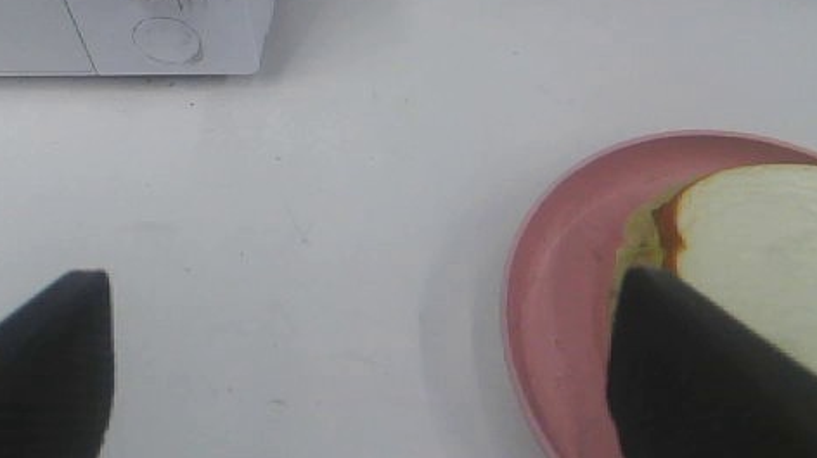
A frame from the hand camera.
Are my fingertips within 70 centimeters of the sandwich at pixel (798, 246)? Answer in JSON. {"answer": true}
